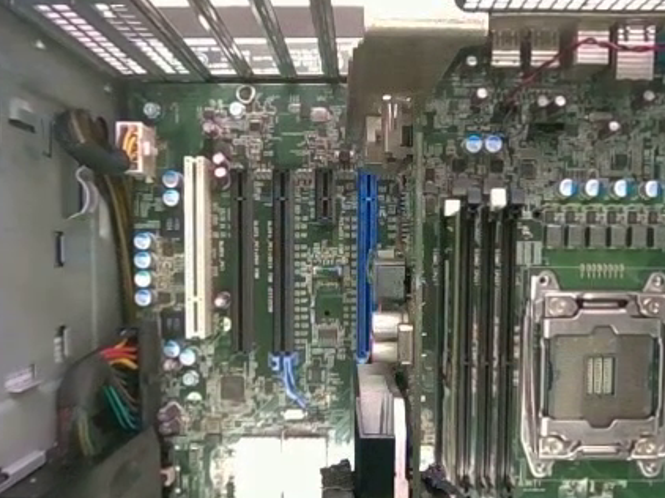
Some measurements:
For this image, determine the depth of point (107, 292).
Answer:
It's roughly 29.5 cm from the lens.
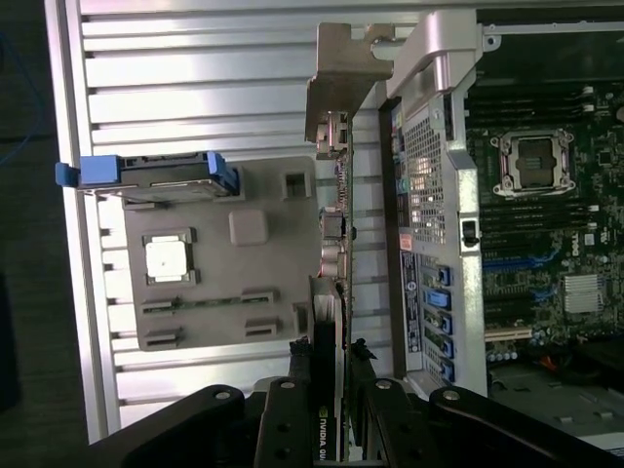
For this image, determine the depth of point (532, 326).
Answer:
It's roughly 45.5 cm from the lens.
